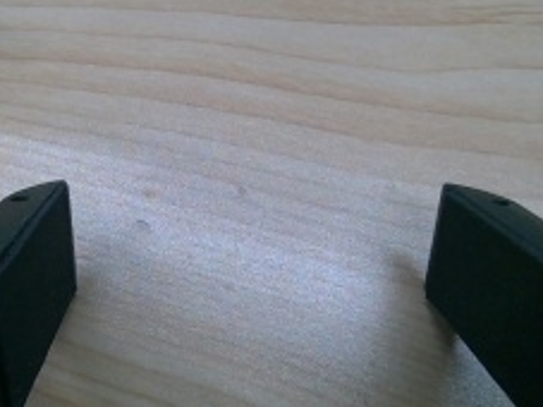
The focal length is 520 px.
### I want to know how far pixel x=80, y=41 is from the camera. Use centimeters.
Close to 12.8cm.

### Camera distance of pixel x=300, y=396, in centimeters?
9.5cm.

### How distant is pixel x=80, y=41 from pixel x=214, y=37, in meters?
Somewhere around 0.035m.

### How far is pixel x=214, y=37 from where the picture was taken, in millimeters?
About 133mm from the camera.

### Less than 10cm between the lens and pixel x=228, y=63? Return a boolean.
False

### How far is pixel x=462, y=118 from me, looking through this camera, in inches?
Looks like 5.0in.

